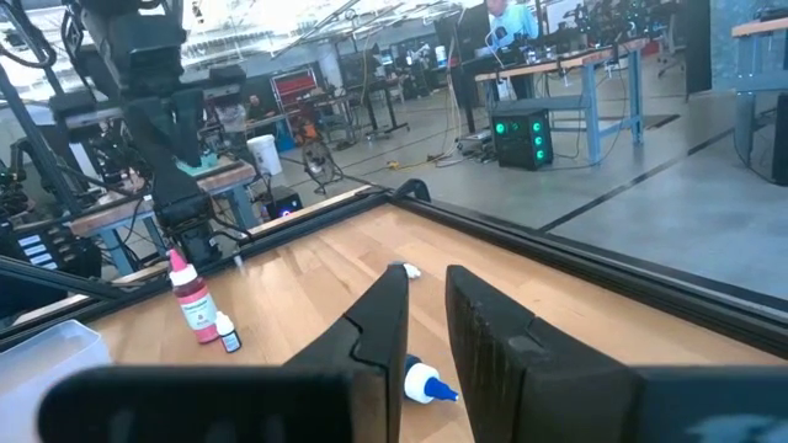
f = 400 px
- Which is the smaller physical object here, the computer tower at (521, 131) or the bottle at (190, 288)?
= bottle
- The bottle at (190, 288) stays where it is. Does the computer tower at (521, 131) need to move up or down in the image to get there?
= down
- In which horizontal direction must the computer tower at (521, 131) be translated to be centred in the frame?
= left
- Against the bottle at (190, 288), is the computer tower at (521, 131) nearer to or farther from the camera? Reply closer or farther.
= farther
